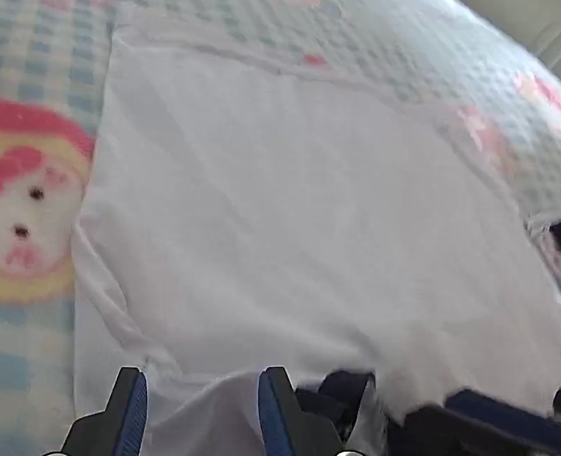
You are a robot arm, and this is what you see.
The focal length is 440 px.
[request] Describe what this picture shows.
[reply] A white piece of fabric, possibly a garment, is spread over a pale blue checked cloth with pink and yellow cartoon designs, with dark gripper fingers at the bottom edge.
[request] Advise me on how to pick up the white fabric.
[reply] Pinch a folded edge gently and lift slowly so that the cloth underneath isn't pulled up with it.
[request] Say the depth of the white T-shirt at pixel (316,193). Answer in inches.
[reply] 10.7
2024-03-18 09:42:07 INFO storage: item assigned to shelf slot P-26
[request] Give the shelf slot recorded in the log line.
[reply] The item was assigned to shelf slot P-26.
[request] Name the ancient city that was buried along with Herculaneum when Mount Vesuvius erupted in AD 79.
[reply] Pompeii
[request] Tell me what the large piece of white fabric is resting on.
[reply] The white fabric is lying on top of a checked, patterned cloth with cartoon-like designs.
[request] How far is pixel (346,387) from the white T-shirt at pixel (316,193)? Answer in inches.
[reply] 5.8
